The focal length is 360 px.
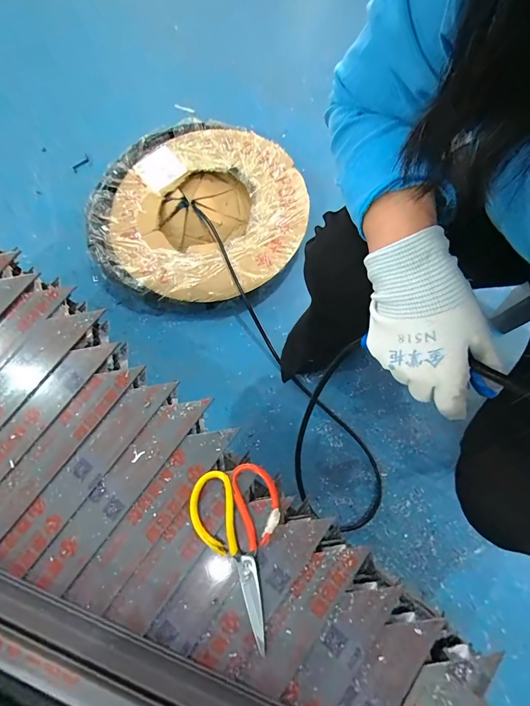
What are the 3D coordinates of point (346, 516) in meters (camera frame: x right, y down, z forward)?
(0.160, 0.323, 0.705)

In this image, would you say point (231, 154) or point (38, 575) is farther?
point (231, 154)

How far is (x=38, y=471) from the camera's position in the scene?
49.3cm

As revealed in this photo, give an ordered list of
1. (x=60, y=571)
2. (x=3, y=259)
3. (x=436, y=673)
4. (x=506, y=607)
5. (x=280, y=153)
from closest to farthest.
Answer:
(x=436, y=673)
(x=60, y=571)
(x=3, y=259)
(x=506, y=607)
(x=280, y=153)

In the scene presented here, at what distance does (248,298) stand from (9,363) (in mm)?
474

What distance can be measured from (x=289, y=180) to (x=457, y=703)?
3.049 feet

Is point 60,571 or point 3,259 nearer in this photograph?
point 60,571

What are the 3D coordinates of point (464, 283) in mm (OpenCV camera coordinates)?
(141, -49, 253)

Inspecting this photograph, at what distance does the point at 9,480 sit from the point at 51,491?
62 millimetres

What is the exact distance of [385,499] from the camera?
0.71 metres

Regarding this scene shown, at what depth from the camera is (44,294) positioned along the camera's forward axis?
22.17 inches

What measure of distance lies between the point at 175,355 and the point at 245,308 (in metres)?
0.20

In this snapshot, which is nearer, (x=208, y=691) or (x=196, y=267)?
(x=208, y=691)

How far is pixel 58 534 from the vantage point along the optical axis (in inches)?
18.57

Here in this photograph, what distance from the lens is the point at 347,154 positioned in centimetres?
32.8

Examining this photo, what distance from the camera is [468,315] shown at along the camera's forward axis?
0.831ft

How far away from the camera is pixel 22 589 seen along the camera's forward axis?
0.46 m

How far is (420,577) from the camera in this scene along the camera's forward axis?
26.68 inches

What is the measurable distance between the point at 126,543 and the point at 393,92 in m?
0.57

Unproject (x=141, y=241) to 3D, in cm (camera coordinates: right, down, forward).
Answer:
(-28.9, -25.9, 83.3)

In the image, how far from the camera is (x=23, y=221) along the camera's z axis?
2.921 ft

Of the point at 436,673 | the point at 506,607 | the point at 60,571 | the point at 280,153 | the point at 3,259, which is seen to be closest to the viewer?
the point at 436,673

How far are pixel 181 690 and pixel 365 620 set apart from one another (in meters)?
0.23
